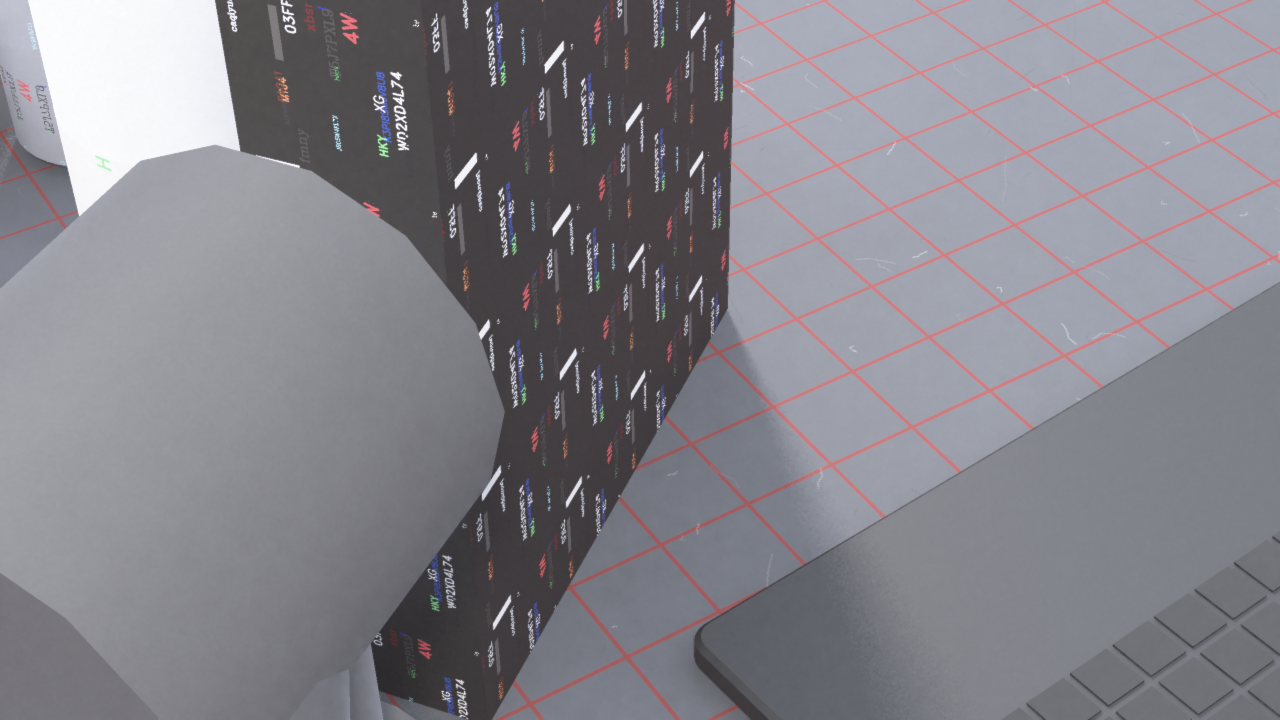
[INFO] point (1086, 497) z distance from camera: 28 inches
[INFO] Distance (point (1086, 497), point (746, 470)): 5 inches
[INFO] range to point (50, 132): 33 inches
[INFO] point (715, 12) distance from lens: 27 inches
[INFO] camera depth of point (395, 326): 14 inches
[INFO] more distant: point (746, 470) or point (189, 712): point (746, 470)
[INFO] distance camera to point (679, 259): 28 inches
